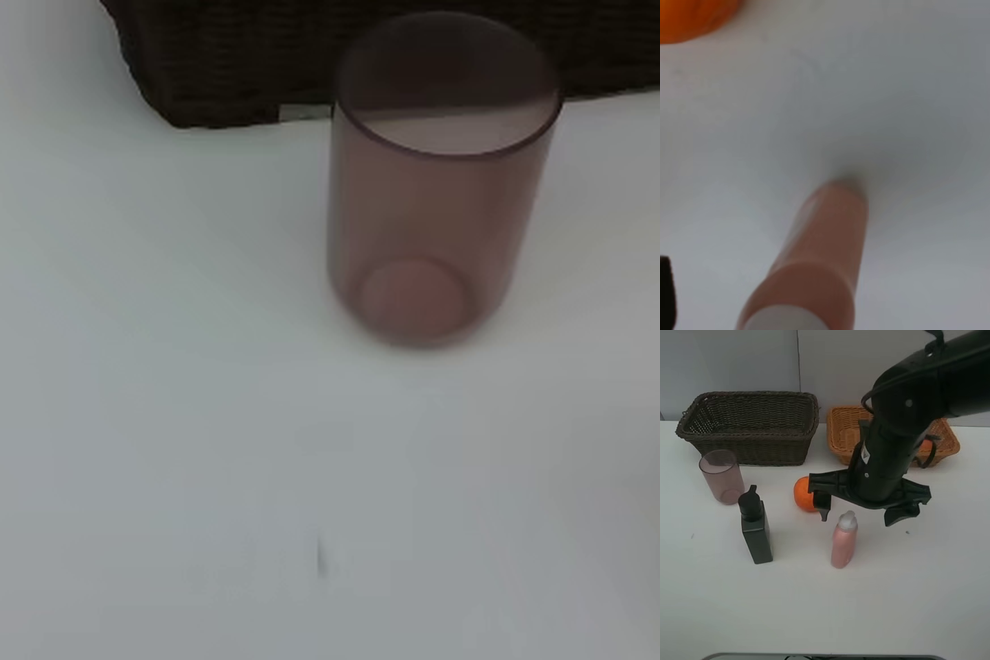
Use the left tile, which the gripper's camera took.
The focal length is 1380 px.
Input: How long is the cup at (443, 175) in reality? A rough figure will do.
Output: Roughly 4 inches
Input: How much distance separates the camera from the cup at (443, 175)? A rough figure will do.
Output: Roughly 16 inches
